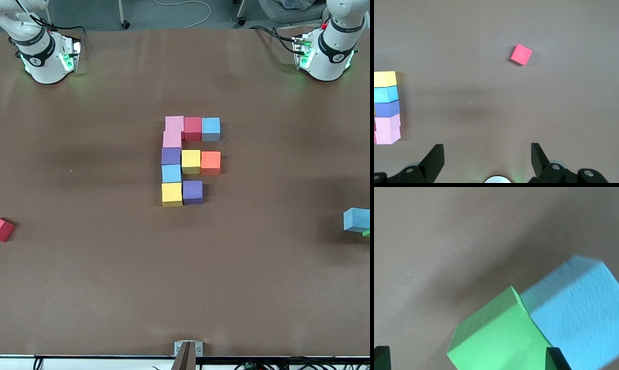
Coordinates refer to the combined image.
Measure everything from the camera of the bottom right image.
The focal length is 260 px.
Estimate how far the loose green block at pixel x=499, y=365 sits to the left or right of the gripper tips. Measure in inches.

Right 0.8 inches

Tool frame: the loose green block at pixel x=499, y=365's up/down offset from the tool axis (inches)?

Down 0.4 inches

What is the depth value of the loose green block at pixel x=499, y=365 (inches)?

7.1 inches

